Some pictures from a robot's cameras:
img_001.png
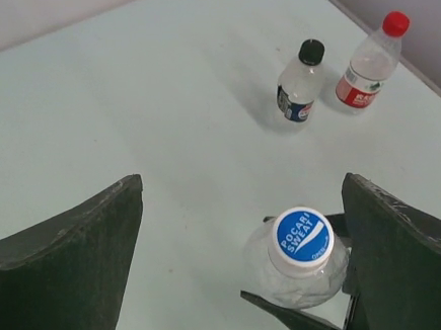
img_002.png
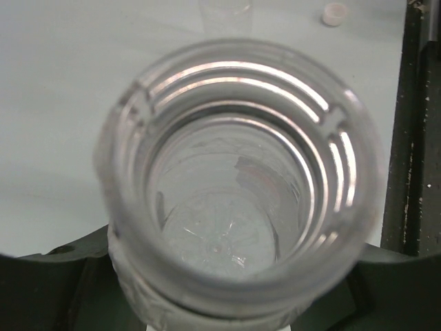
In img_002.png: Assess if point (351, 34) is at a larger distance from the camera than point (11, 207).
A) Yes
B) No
A
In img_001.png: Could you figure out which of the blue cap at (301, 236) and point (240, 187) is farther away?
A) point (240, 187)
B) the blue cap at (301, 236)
A
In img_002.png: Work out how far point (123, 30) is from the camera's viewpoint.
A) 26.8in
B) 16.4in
B
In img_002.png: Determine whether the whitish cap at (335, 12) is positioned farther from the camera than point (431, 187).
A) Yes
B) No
A
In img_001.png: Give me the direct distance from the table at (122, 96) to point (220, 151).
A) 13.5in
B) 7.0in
B
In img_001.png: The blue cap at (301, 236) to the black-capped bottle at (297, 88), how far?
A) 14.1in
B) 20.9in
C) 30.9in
A
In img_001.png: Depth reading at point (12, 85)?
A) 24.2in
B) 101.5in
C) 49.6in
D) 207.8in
A
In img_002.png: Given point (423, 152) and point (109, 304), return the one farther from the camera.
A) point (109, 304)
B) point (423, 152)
B
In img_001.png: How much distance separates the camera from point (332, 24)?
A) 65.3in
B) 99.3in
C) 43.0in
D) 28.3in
D
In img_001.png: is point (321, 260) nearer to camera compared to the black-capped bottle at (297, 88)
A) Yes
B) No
A
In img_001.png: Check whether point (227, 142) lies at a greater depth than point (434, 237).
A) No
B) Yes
B
